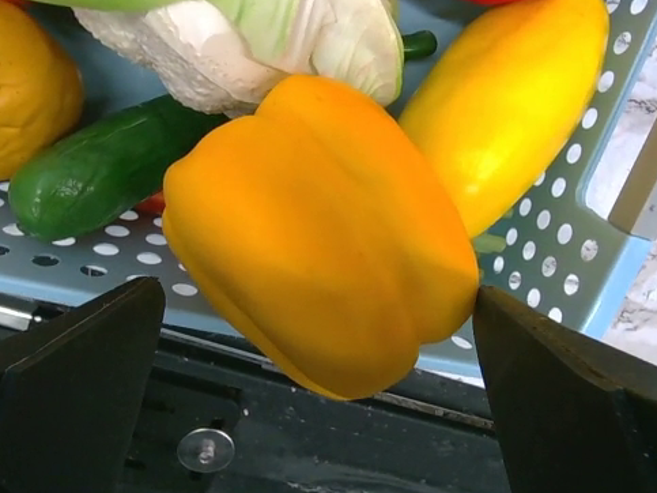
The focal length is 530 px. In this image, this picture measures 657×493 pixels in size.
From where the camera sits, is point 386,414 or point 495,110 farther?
point 386,414

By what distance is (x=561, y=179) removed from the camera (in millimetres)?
215

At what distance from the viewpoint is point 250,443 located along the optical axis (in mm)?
295

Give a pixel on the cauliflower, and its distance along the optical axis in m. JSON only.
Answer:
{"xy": [264, 22], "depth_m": 0.131}

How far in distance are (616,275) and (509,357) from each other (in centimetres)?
9.2

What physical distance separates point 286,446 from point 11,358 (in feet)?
0.76

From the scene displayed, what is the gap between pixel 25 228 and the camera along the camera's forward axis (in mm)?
167

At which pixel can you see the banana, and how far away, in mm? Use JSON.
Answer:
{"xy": [509, 102], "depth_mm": 168}

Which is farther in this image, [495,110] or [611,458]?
[495,110]

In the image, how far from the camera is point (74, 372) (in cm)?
10.1

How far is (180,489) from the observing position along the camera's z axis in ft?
0.99

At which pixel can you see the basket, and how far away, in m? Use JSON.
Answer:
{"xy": [565, 266], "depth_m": 0.204}

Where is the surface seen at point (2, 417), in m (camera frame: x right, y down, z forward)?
(-0.049, 0.025, 0.080)

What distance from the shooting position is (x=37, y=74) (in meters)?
0.15

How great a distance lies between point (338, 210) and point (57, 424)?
0.229 ft

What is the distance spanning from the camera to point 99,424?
0.370 ft

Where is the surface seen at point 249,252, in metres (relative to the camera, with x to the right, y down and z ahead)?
(-0.018, 0.001, 0.120)

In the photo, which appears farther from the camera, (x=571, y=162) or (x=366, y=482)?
(x=366, y=482)

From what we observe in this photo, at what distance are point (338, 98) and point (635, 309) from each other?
0.812 feet

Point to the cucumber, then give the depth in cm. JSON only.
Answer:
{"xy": [101, 169], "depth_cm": 16.8}

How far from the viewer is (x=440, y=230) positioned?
0.425ft

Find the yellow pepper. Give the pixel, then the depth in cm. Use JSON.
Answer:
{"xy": [318, 240], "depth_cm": 12.2}
